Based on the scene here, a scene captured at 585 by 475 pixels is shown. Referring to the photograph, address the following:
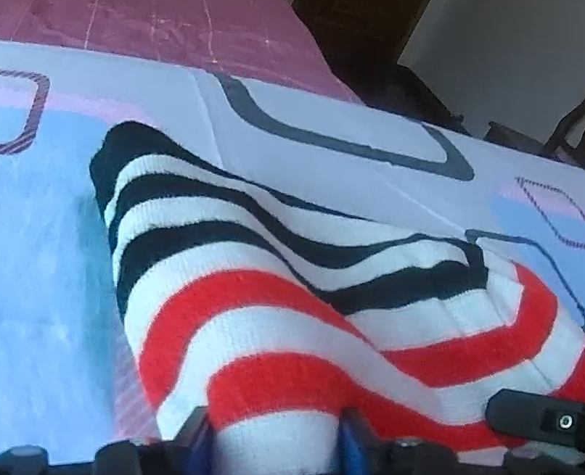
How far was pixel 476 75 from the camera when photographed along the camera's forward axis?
2.915 meters

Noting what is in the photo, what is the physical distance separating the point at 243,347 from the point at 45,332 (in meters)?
0.111

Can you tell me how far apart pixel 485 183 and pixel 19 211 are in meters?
0.431

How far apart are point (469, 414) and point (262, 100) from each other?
33.3cm

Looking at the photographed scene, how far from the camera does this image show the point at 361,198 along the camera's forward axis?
0.399 meters

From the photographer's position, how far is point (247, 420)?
13.3 centimetres

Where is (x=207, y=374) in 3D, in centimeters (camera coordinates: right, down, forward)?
(-2.4, 3.8, 14.6)

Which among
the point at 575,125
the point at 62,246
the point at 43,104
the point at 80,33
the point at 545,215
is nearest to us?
the point at 62,246

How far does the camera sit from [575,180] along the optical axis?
68.2cm

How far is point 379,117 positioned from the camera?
546mm

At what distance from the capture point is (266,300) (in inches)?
6.52

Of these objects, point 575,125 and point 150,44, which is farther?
point 575,125

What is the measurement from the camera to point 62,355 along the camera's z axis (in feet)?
0.678

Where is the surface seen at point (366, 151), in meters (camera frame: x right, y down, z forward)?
(0.064, -0.076, 0.465)

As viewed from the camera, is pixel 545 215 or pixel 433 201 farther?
pixel 545 215

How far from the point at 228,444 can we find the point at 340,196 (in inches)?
10.83

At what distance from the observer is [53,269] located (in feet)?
0.785

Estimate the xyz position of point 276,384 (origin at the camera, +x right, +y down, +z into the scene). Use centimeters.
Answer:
(-0.4, 3.9, 14.0)

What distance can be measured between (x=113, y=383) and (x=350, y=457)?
12.4 cm

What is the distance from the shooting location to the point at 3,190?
265 millimetres

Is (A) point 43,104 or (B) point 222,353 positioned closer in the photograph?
(B) point 222,353

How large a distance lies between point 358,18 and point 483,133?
1.046 metres

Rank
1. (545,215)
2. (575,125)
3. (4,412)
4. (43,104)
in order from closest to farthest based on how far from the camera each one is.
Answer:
(4,412) → (43,104) → (545,215) → (575,125)
